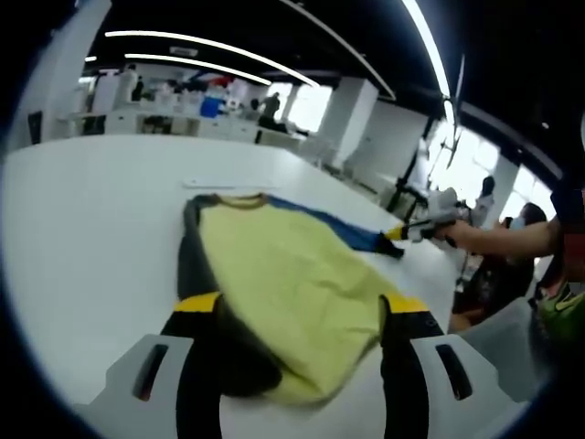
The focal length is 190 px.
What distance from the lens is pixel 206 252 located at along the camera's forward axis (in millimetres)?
226

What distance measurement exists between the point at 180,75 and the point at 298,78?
150.25 inches

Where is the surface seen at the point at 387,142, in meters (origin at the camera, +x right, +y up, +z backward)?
(2.254, 1.881, -4.427)

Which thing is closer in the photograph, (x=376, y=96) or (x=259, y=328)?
(x=259, y=328)

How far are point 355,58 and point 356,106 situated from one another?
116.8cm

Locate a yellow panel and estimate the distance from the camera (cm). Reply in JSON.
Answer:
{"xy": [283, 273], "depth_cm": 26.3}

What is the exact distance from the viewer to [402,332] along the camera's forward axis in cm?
6.7

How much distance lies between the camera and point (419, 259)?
0.478 metres

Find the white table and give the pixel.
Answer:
[82, 237]

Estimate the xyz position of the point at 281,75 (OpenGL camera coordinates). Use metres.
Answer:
(-0.628, 4.647, -5.254)

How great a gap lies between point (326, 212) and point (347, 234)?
9.6 cm

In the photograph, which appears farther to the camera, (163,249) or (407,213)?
(407,213)

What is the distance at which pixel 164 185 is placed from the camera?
36.0cm

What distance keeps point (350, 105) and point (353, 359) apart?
4689mm

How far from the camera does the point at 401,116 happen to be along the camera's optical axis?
405.8cm

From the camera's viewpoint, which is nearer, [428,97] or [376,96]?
[428,97]

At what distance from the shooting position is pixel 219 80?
15.298ft

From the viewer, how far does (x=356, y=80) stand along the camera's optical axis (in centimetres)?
367.2

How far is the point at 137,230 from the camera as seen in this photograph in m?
0.222
